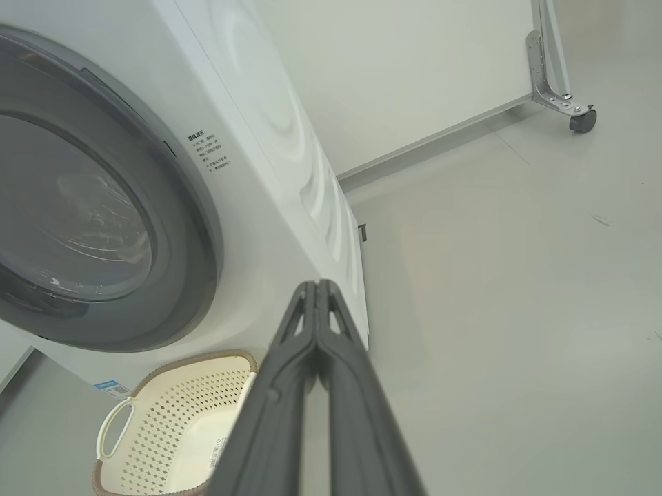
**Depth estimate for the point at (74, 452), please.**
778 mm.

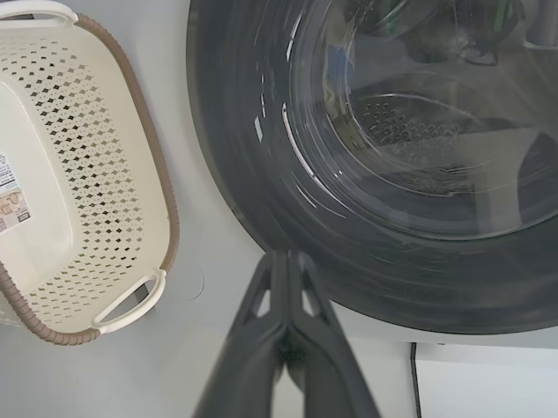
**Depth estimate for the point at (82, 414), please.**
567 mm.

